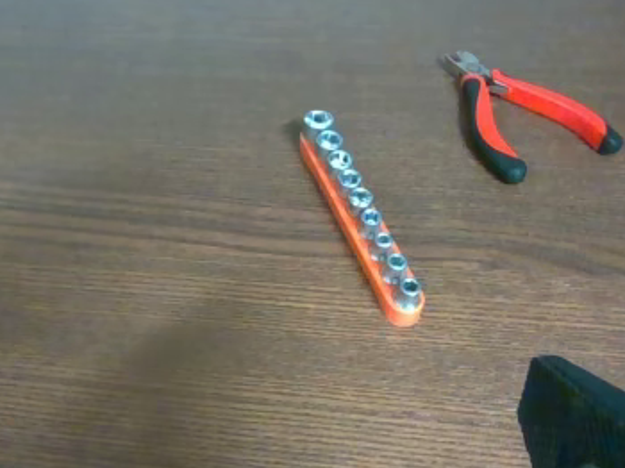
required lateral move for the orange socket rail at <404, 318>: right
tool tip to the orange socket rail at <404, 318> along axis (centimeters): 12.4
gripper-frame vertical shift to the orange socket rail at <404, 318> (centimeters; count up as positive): -8.5
